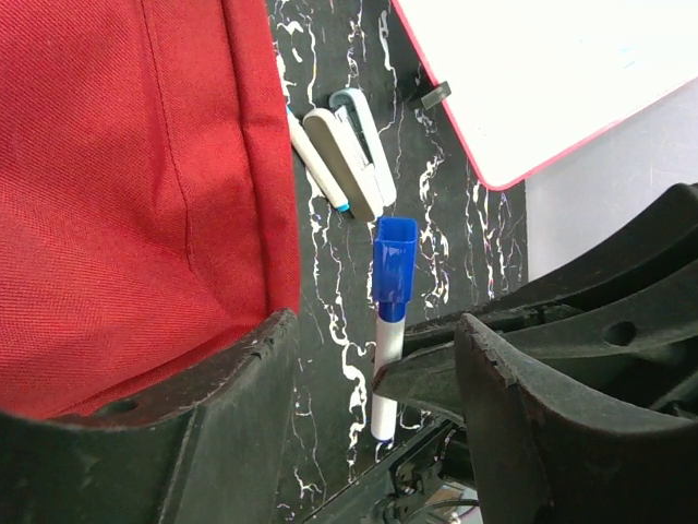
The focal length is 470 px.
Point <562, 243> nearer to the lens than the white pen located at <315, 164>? No.
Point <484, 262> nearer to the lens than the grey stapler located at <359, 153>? No.
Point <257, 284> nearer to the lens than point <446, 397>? No.
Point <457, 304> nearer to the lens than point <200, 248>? No.
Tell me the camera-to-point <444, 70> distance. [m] Around 0.43 m.
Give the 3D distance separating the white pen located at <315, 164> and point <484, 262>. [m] Around 0.31 m.
